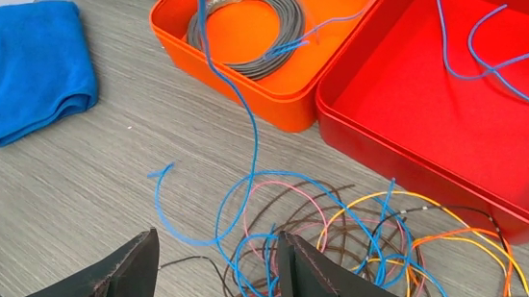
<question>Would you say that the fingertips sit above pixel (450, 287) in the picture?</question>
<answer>yes</answer>
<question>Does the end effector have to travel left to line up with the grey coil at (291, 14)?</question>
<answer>no</answer>
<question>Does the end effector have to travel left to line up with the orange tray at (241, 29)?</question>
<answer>no</answer>
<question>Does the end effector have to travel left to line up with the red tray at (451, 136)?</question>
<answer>no</answer>
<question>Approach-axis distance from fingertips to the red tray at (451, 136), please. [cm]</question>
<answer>~14.9 centimetres</answer>
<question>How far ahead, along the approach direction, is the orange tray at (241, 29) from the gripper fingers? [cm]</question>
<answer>~30.6 centimetres</answer>
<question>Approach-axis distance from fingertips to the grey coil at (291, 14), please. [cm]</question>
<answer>~29.7 centimetres</answer>
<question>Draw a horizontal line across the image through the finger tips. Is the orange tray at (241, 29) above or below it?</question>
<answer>above</answer>
